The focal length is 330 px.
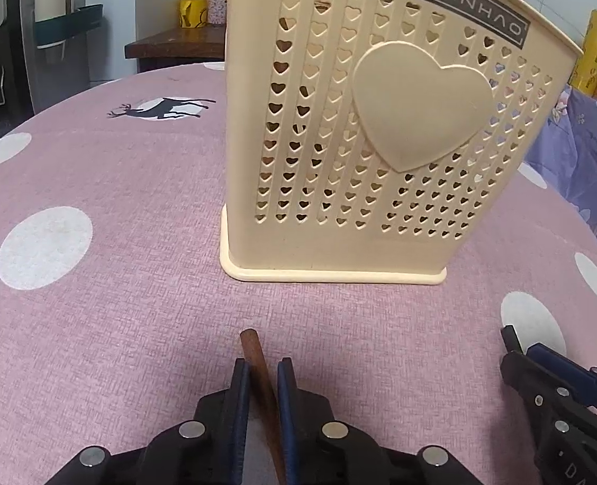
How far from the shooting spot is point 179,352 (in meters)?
0.125

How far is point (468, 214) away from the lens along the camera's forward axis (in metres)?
0.150

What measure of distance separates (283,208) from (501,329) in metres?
0.152

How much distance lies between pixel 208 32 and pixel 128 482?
946mm

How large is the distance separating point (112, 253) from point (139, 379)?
76 mm

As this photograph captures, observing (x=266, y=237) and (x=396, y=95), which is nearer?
(x=396, y=95)

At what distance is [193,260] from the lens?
163 mm

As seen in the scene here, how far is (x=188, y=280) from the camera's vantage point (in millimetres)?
152

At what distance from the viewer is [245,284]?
158 millimetres

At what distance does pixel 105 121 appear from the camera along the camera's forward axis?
0.885 feet

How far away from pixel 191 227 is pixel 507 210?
11.51 inches

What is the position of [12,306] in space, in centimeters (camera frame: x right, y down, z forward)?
(-14.8, 2.8, 11.8)

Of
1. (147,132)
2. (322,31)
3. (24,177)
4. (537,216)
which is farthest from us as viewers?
(537,216)

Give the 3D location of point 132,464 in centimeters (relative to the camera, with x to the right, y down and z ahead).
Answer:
(-4.1, 5.5, 5.9)

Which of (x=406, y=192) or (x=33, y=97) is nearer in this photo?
(x=406, y=192)

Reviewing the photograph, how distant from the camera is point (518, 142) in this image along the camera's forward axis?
0.373 ft

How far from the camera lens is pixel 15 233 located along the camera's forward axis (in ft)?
0.500

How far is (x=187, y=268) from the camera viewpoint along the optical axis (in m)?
0.158

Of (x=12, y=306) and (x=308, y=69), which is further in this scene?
(x=12, y=306)

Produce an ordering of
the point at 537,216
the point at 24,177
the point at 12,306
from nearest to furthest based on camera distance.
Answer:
the point at 12,306 < the point at 24,177 < the point at 537,216

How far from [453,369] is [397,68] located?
13.8 cm

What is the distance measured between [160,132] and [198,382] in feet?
0.743

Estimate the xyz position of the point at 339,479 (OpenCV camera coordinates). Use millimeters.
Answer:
(11, 54, 60)
